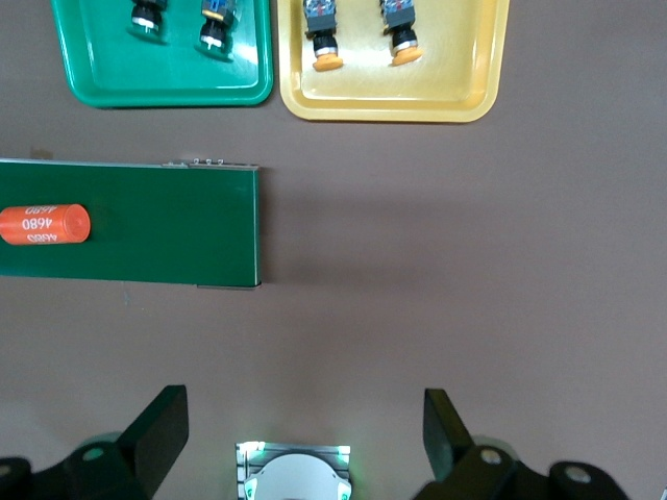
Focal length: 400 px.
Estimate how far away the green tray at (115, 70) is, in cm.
48.1
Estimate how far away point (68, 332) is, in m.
0.629
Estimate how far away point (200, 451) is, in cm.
70.3
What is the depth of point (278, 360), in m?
0.642
